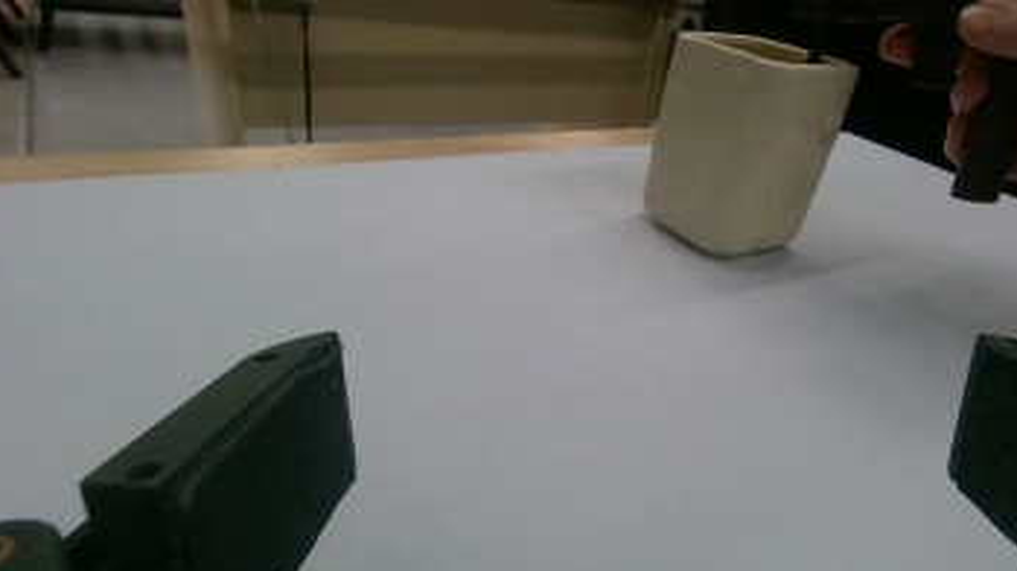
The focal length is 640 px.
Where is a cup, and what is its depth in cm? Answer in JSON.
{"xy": [756, 103], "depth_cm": 31.5}
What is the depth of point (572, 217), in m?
0.387
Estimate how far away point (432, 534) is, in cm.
18.1
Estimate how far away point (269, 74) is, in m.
1.380
